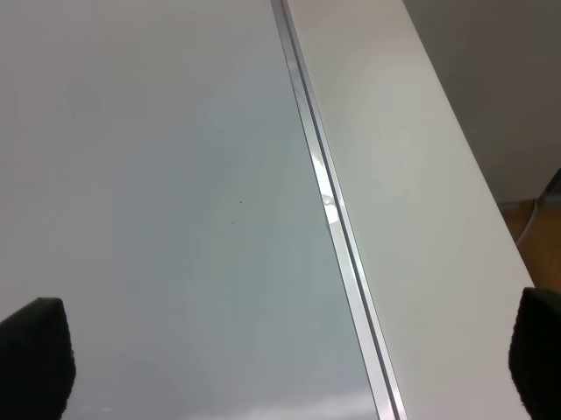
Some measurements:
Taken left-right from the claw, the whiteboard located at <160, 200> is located 10 cm to the left.
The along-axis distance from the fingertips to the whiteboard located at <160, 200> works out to 29 cm.
